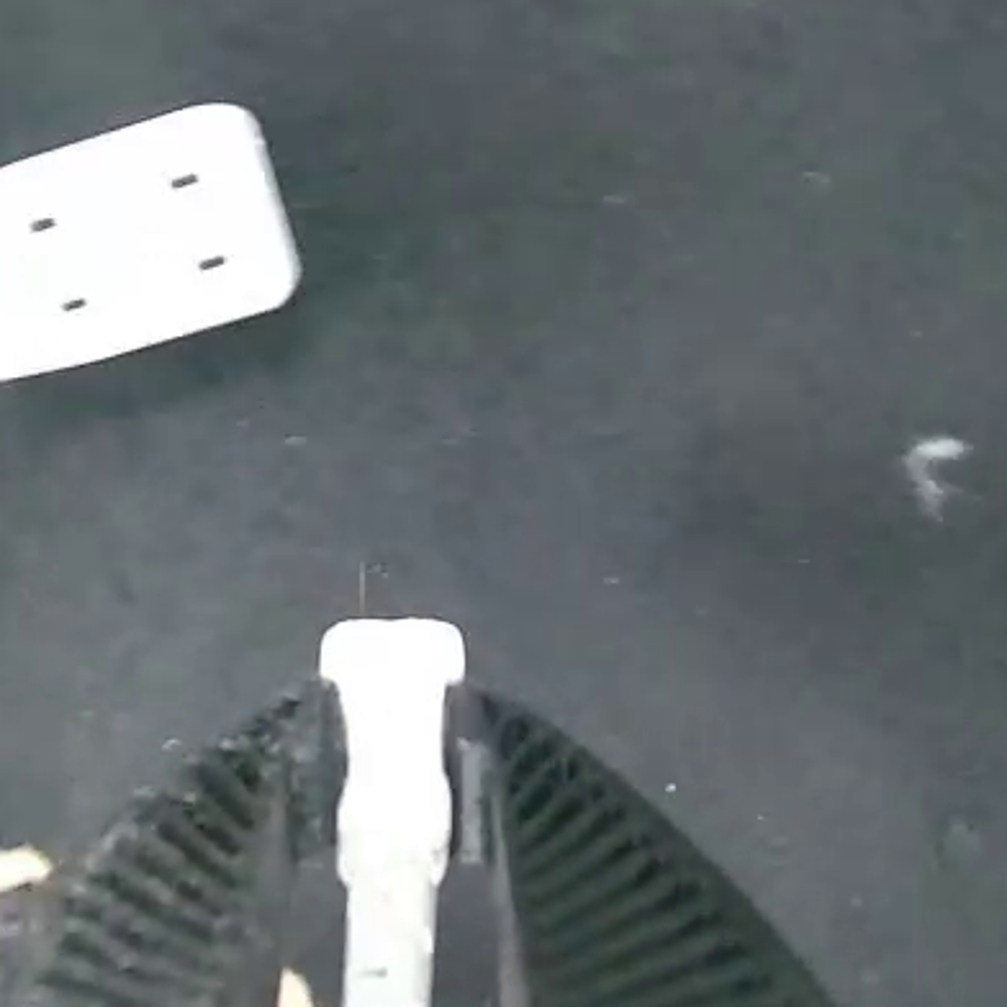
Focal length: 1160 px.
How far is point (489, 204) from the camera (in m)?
0.185
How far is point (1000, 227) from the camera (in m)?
0.190
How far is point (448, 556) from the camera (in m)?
0.206
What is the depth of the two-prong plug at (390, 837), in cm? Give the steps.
Physical span: about 1.2 cm
Opposite edges: (337, 837), (450, 837)
Apparent span = 450 - 337 = 113 px
Depth = focal length * physical span / apparent span = 1160 * 1.2 / 113 = 12.3 cm
